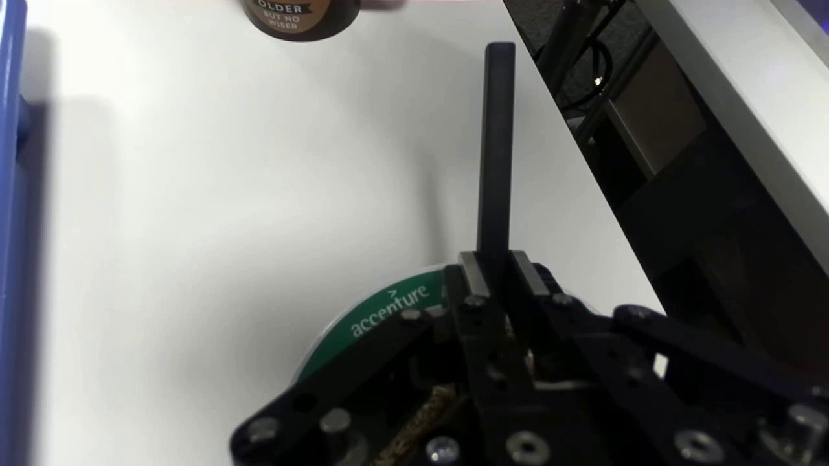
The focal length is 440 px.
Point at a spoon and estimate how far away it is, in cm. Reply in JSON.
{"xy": [498, 142], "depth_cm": 16.8}
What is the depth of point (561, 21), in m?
0.47
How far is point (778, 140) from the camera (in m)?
0.28
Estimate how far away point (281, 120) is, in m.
0.29
